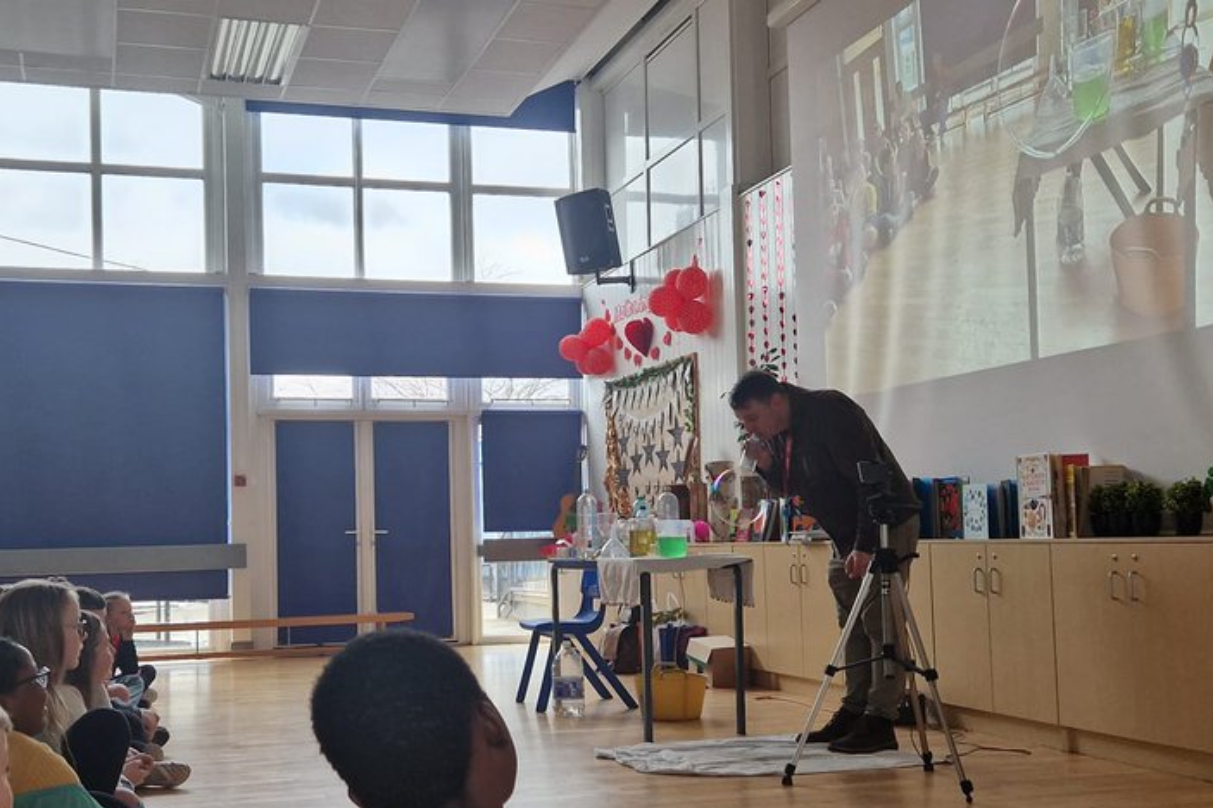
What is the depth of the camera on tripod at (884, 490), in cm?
455.9
